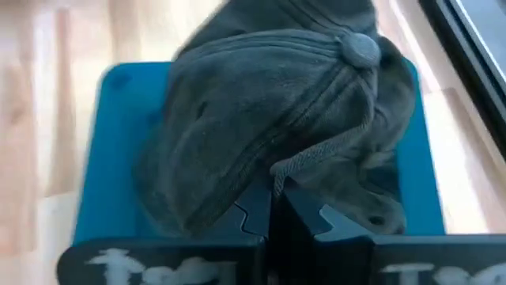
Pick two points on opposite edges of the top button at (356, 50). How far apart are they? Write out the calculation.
True size ~ 1.5 cm
Edges: (342, 50), (379, 50)
Apparent size = 379 - 342 = 37 px
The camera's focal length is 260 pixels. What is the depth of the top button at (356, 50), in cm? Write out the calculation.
Depth = focal length * true size / apparent size = 260 * 1.5 / 37 = 10.5 cm
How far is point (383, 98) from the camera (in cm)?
11.9
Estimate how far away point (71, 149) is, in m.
0.285
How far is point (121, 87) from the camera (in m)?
0.237
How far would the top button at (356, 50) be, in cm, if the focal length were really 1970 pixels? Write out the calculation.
Depth = focal length * true size / apparent size = 1970 * 1.5 / 37 = 79.9 cm
